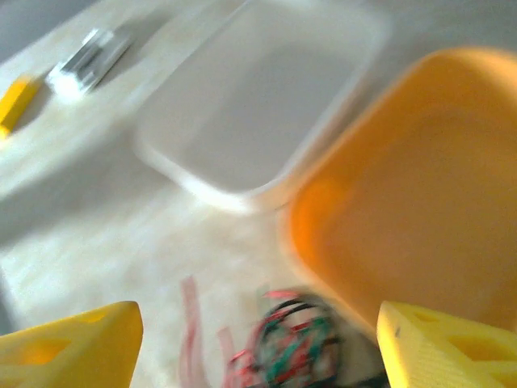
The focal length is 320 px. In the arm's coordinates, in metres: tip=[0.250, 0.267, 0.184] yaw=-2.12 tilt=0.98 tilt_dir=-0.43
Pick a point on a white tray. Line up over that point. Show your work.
White tray: pixel (234, 127)
Where the gripper would land: (299, 353)
Offset right in the image ~ -0.054 m
Offset up in the image ~ 0.224 m
Image right, in the arm's axes = (cos(yaw), sin(yaw)) = (cos(-2.12), sin(-2.12)) = (-0.522, -0.853)
Image up, in the arm's axes = (-sin(yaw), cos(yaw)) = (0.853, -0.522)
Move = offset right * image right + offset up * image up = -0.054 * (-0.522, -0.853) + 0.224 * (0.853, -0.522) = (0.219, -0.071) m
Goal = tip + move = (0.250, 0.267) + (0.219, -0.071) = (0.469, 0.196) m
Length of the move = sqrt(0.219**2 + (-0.071)**2) = 0.230 m
Lined up already (within 0.02 m)? 0.230 >= 0.02, so no
